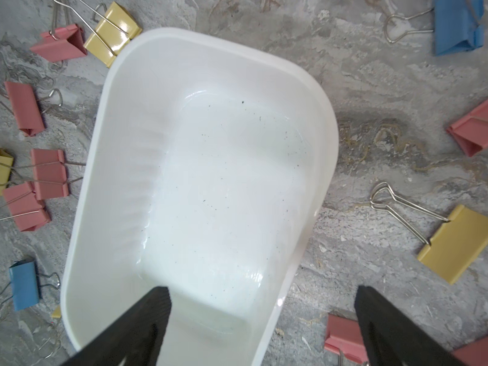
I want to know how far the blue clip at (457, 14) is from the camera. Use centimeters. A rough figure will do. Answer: 14
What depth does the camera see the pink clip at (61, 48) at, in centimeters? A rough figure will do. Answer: 22
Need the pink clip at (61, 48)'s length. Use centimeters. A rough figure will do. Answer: 6
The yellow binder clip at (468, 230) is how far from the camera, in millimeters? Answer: 149
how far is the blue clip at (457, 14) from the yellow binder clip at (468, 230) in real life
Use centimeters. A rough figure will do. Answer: 14
